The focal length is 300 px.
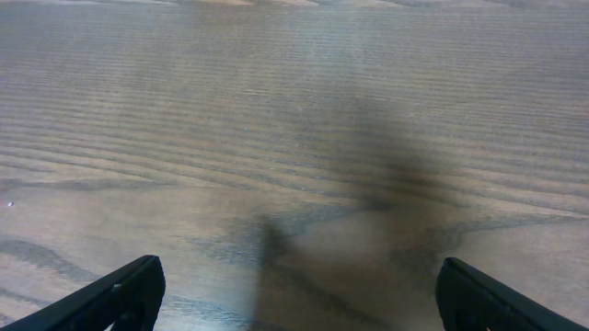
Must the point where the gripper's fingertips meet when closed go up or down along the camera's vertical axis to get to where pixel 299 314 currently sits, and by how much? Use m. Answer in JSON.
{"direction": "down", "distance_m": 0.047}

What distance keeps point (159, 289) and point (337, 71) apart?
19.2cm

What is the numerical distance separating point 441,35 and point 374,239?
17.6 centimetres

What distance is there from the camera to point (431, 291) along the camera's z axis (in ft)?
0.527

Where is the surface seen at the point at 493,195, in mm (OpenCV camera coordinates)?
(119, 18, 180)

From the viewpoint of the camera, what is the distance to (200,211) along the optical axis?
0.629 ft

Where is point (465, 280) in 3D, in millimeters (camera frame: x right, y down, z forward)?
(45, 31, 80)

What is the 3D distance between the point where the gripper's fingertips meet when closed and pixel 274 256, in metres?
0.084

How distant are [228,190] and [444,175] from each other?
0.455 feet

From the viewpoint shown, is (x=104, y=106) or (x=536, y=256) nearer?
(x=536, y=256)

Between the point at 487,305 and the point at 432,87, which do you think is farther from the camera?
the point at 432,87

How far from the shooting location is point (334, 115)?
0.214 m

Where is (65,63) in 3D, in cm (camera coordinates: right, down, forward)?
(-20.5, -9.1, 26.2)

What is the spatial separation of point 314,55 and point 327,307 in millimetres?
184

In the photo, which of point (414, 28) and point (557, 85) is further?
point (414, 28)

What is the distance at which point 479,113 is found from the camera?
0.671ft

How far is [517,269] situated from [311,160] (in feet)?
0.433

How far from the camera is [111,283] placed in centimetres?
7.3

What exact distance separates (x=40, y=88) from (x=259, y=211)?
0.739ft

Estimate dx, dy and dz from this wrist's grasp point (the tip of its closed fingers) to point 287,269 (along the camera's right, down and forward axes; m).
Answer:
(-0.004, 0.026, 0.077)

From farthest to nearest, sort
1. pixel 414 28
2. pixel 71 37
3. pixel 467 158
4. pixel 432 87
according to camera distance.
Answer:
pixel 71 37 → pixel 414 28 → pixel 432 87 → pixel 467 158

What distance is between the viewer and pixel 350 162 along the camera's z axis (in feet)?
0.648

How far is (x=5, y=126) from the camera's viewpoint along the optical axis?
0.237m

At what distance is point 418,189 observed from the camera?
7.29 inches

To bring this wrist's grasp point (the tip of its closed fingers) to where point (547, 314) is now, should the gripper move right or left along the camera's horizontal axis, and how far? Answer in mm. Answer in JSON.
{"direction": "right", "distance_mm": 52}

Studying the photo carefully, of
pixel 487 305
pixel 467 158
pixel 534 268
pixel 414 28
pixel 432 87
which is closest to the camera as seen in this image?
pixel 487 305

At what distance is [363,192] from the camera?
18.8 centimetres
